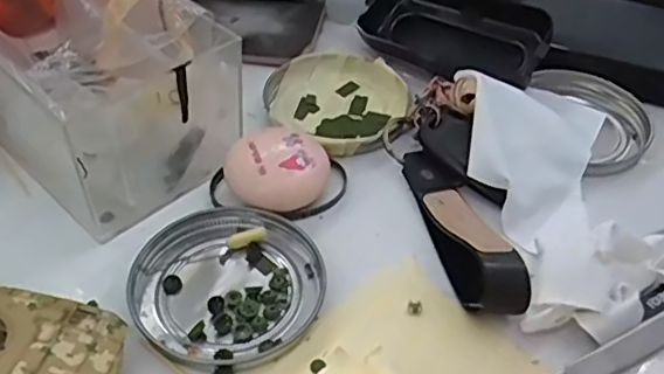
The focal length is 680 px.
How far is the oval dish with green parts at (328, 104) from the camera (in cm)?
37.6
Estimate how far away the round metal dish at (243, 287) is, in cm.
28.7
